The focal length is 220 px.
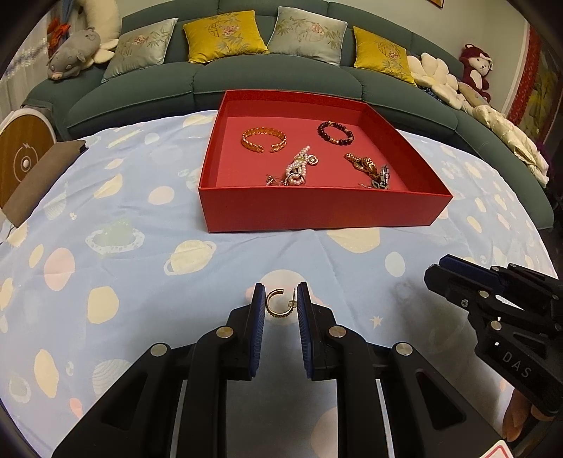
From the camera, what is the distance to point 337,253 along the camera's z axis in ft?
0.590

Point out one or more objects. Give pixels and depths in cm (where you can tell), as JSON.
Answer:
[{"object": "red tray", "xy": [316, 212], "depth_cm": 17.2}, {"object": "gold hoop earring", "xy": [276, 304]}]

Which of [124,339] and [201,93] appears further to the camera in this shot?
[201,93]

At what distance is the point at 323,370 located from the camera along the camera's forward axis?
0.066 meters

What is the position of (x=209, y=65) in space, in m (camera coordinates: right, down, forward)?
(-0.323, -0.758, 0.701)

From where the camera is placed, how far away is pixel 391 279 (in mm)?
169

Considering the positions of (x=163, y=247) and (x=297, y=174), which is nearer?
(x=163, y=247)

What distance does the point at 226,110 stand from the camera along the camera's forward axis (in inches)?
11.25

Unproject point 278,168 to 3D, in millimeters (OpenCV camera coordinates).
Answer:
(-5, -77, 238)

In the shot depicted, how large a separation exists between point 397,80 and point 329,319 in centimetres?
135.2

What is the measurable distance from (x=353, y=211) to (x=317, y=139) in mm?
168

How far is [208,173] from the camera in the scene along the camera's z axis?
16.8cm

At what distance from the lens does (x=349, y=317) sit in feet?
0.482

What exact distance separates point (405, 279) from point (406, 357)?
0.422 ft

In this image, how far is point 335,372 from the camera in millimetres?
66

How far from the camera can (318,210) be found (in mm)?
171

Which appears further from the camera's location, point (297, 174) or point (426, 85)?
point (426, 85)

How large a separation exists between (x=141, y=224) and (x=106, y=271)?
0.056 meters
